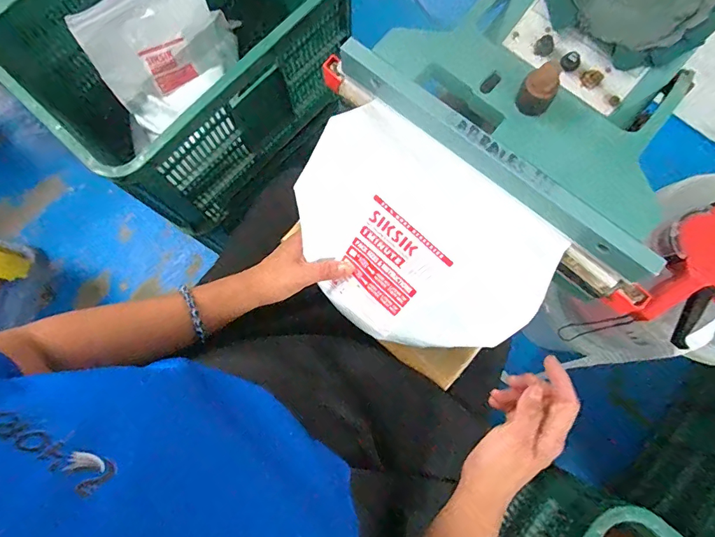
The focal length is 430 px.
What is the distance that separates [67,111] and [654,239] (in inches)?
40.59

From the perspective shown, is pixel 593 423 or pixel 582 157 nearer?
pixel 582 157

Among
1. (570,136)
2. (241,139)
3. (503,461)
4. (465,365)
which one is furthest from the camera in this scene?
(241,139)

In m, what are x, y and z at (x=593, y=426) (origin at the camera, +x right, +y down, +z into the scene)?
(0.615, 0.412, 1.132)

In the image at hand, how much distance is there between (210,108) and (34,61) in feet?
1.25

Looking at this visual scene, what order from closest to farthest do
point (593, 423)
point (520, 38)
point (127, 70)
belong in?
point (520, 38), point (127, 70), point (593, 423)

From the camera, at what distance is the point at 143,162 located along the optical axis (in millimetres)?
582

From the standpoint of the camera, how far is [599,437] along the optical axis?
1.10 metres

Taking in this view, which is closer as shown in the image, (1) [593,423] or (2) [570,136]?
(2) [570,136]

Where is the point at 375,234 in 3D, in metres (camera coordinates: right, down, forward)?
(0.017, -0.033, 0.414)

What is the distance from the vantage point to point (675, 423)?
973 mm

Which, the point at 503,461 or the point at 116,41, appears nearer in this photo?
the point at 503,461

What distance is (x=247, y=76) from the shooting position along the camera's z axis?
631mm

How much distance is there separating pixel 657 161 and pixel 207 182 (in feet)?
3.37

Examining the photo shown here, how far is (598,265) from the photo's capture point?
0.43 meters

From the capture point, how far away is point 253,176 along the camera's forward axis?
864mm

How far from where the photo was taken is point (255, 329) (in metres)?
0.48

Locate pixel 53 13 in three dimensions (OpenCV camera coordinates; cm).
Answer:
(-50.3, -42.1, 69.8)

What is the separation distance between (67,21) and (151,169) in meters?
0.35

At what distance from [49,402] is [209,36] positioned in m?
0.86

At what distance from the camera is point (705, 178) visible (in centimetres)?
60.0

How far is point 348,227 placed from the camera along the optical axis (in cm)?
44.4

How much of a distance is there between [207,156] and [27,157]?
922mm
